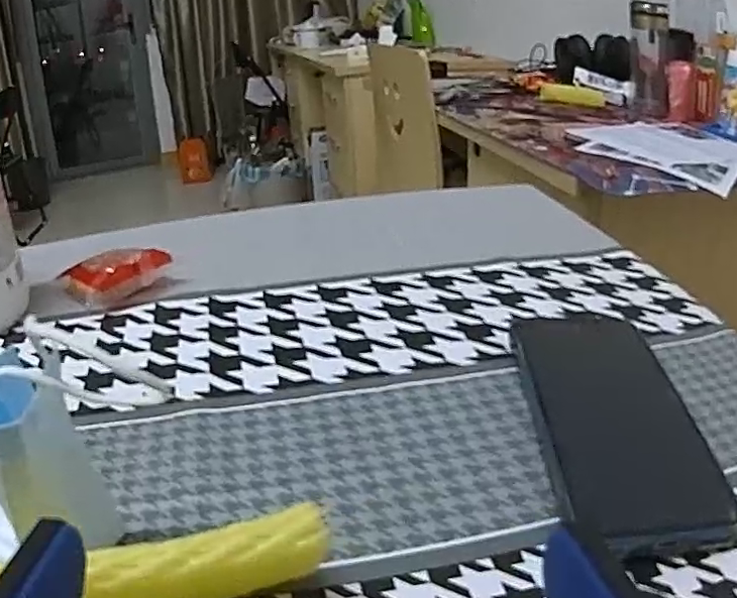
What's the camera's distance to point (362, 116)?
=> 1.79 m
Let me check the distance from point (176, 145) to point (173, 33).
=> 0.71 m
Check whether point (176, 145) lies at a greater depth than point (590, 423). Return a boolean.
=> True
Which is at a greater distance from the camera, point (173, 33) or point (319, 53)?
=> Point (173, 33)
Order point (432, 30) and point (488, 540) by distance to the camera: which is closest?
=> Point (488, 540)
